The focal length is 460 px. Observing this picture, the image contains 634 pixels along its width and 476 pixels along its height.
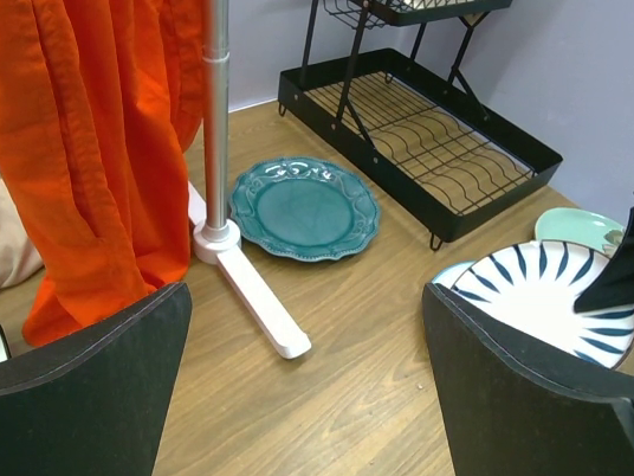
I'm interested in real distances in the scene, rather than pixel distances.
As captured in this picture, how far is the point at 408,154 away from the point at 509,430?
0.708 m

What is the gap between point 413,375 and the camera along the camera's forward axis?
50.0 centimetres

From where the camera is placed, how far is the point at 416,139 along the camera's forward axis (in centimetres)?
79.7

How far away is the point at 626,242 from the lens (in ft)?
1.488

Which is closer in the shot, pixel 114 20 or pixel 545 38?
pixel 114 20

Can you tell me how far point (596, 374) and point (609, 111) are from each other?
2.578 ft

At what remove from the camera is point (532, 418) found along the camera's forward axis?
76 millimetres

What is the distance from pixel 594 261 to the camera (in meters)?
0.496

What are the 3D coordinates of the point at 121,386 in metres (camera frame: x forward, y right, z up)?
(0.099, -0.042, -0.032)

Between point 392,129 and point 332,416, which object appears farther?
point 392,129

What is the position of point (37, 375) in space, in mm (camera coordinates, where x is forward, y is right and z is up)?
(76, -46, -23)

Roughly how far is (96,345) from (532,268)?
1.743 feet

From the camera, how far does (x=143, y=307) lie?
0.119m

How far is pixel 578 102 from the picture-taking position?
0.740 metres

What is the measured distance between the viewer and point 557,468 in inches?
2.69

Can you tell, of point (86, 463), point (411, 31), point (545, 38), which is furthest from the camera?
point (411, 31)

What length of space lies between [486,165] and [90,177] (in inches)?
26.07
